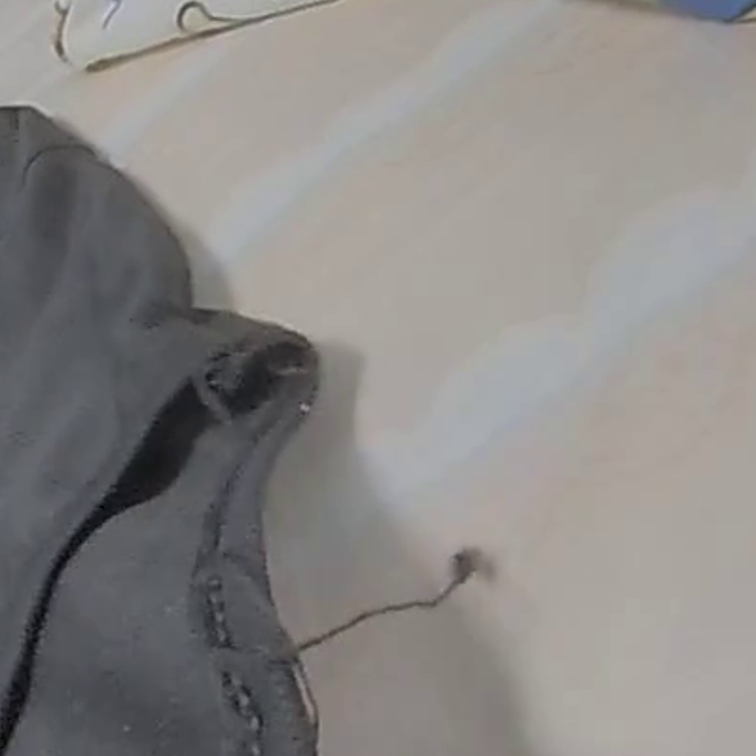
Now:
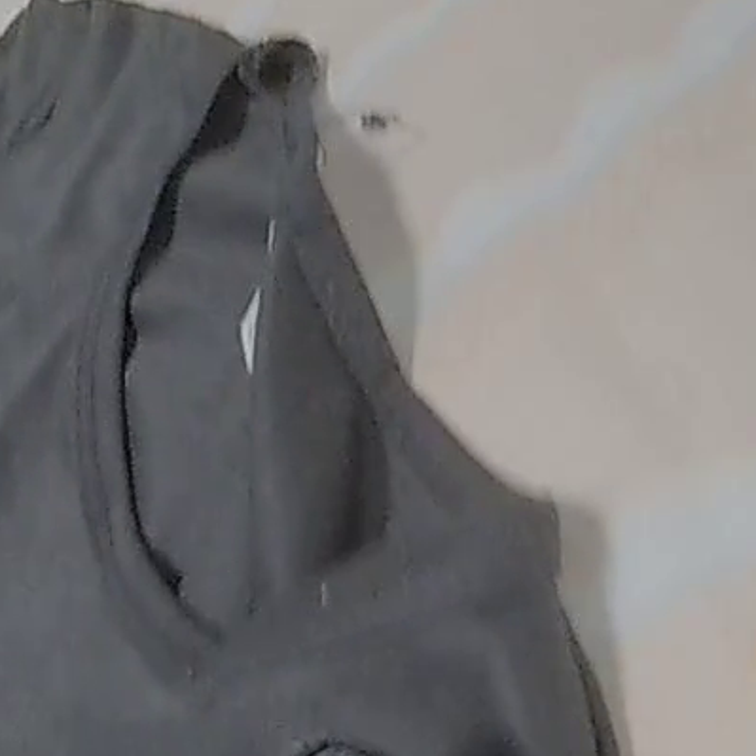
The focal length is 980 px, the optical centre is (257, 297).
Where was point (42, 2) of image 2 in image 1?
out of view
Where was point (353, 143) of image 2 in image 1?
[450, 621]
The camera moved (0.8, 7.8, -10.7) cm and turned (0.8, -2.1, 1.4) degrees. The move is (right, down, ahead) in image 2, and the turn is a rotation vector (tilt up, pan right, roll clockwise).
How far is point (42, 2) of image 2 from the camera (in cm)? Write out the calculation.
Match in image 1: out of view, so can't triangulate
Depth: about 43.3 cm
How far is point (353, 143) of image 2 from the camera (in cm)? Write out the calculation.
Match in image 1: (450, 621)
Lens distortion: too large to triangulate
Depth: about 22.5 cm
